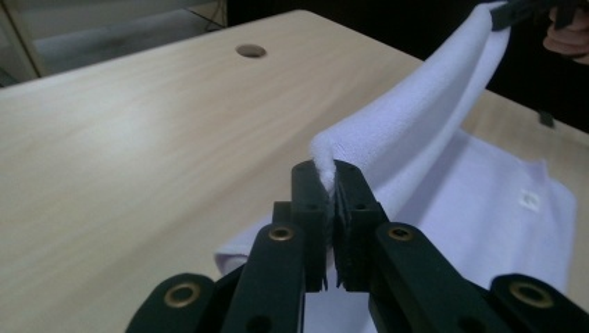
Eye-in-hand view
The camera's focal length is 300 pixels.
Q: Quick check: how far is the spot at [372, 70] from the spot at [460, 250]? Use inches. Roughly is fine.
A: Roughly 13 in in a straight line.
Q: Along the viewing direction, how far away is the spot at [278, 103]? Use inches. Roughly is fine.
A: I'd estimate 16 in.
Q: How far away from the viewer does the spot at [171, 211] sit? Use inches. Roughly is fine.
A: About 10 in.
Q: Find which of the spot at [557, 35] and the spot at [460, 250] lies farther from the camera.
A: The spot at [557, 35] lies farther out.
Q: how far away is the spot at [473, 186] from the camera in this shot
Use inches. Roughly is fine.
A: Around 14 in.
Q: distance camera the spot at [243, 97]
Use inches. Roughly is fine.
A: Estimated at 16 in.
